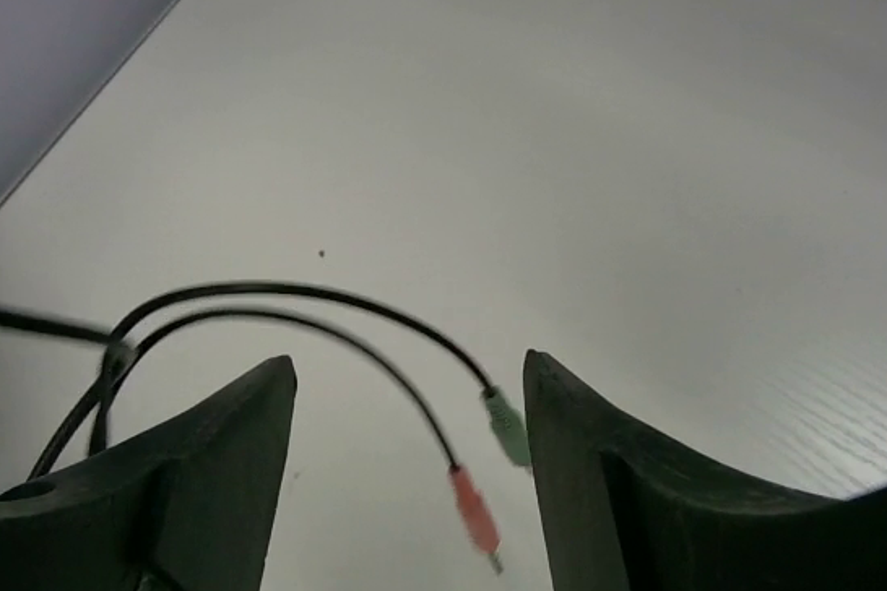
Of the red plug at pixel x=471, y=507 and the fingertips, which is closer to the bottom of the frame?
the red plug at pixel x=471, y=507
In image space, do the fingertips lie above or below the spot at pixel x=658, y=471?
above
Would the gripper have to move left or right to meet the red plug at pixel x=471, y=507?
right
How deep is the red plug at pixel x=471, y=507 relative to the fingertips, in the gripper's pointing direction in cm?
around 4.3 centimetres
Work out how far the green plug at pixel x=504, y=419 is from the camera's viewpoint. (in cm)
around 33.8 centimetres
